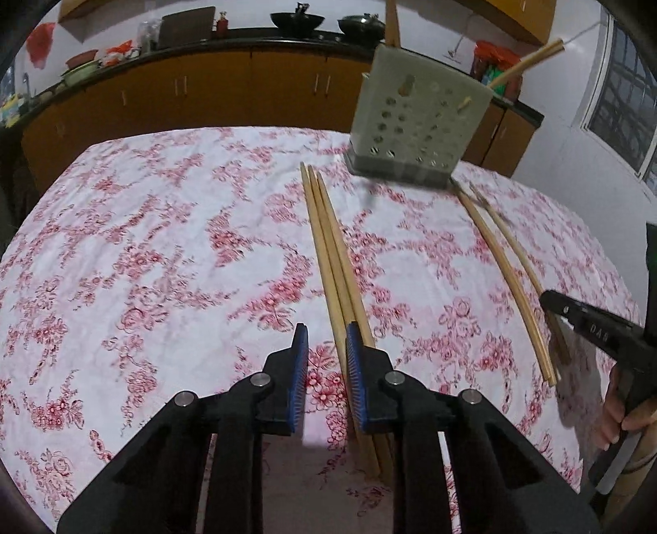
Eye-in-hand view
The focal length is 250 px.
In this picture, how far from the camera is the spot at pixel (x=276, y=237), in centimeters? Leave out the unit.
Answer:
18.3
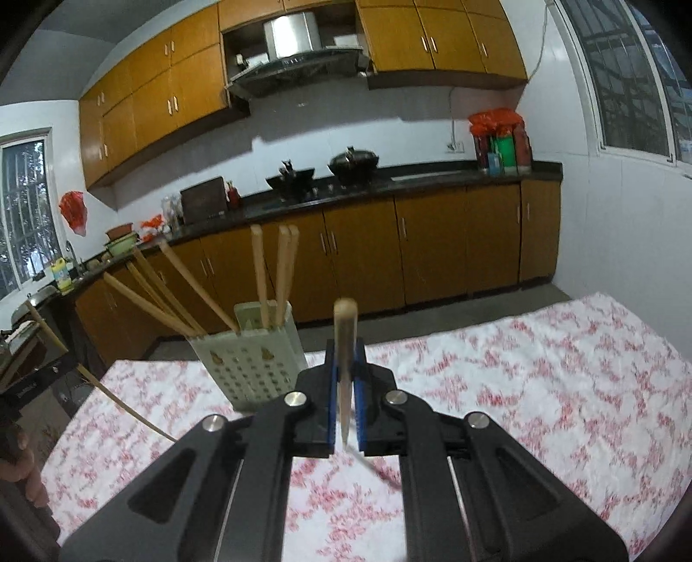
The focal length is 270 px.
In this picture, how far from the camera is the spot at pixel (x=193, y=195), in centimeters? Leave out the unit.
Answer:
180.2
